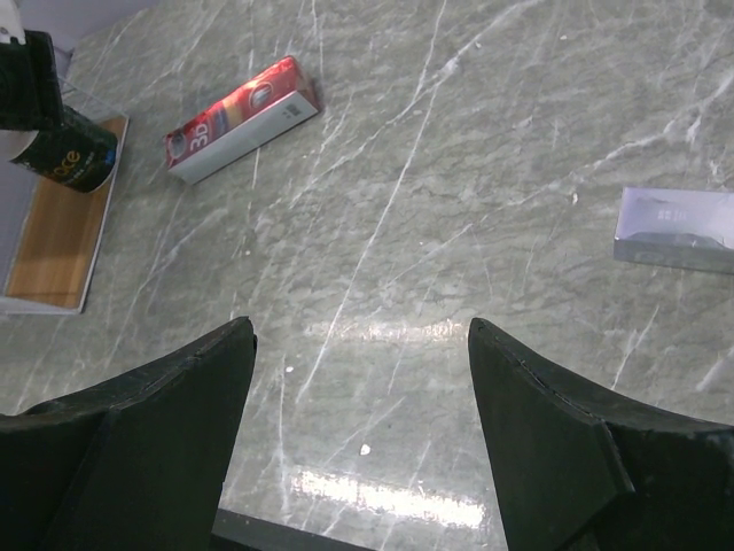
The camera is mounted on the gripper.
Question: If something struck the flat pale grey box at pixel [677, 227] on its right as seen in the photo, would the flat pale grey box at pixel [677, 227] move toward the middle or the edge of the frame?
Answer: the middle

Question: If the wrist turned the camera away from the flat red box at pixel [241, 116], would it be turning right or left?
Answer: right

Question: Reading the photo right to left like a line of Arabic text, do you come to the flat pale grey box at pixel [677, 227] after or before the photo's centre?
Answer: before

